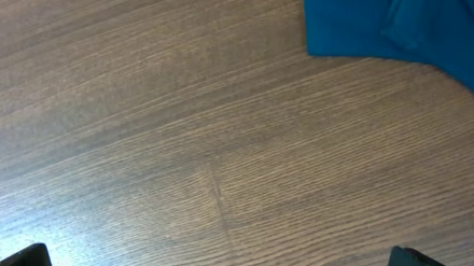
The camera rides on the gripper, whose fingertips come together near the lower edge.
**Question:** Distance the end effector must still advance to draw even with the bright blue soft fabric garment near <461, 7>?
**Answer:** approx. 21.6 cm

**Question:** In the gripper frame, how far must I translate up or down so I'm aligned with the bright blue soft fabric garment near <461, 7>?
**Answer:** 5.0 cm up

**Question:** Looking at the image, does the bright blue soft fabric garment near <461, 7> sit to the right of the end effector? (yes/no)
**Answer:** yes

